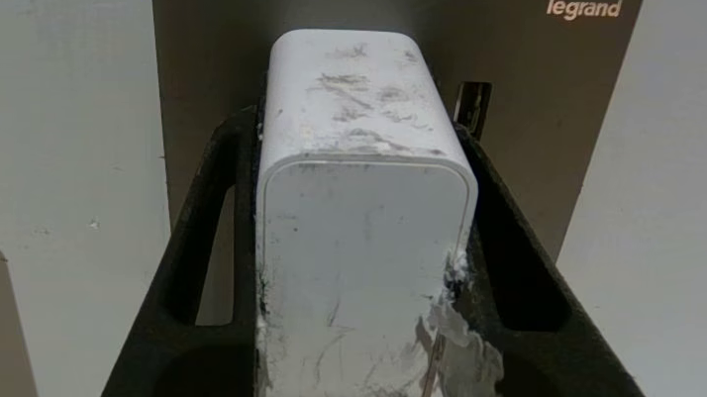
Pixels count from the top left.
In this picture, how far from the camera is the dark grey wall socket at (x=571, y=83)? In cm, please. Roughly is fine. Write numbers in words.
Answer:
Thirteen centimetres
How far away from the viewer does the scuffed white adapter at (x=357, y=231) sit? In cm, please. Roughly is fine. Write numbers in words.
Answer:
Nine centimetres
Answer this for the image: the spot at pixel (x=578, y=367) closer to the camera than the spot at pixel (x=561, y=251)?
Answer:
Yep
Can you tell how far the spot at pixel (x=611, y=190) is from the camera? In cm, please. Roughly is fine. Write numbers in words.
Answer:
Fifteen centimetres
